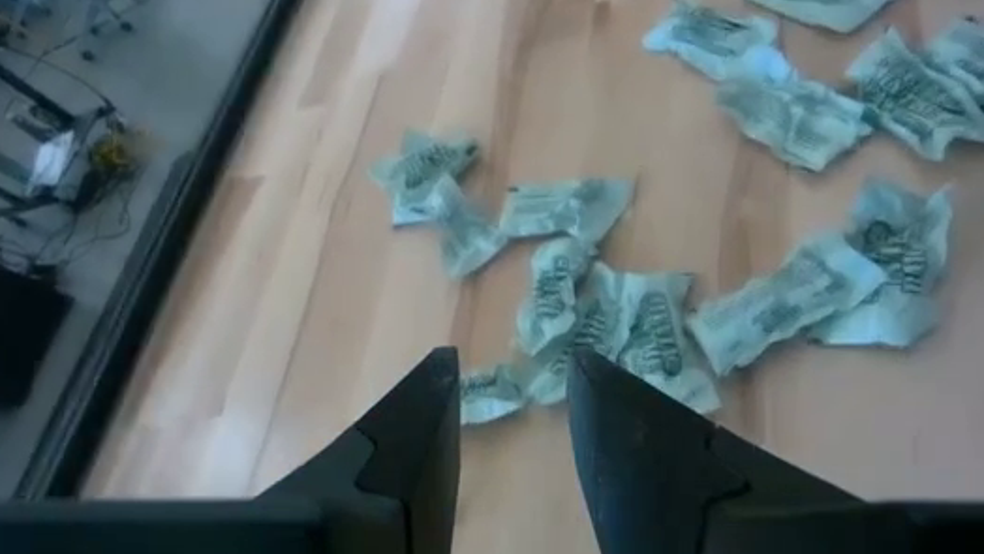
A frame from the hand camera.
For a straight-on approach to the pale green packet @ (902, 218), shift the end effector 4.9 in to the right and 0.3 in up.
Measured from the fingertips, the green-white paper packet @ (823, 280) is 5.0 in away.
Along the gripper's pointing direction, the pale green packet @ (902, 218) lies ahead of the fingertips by 3.2 in.
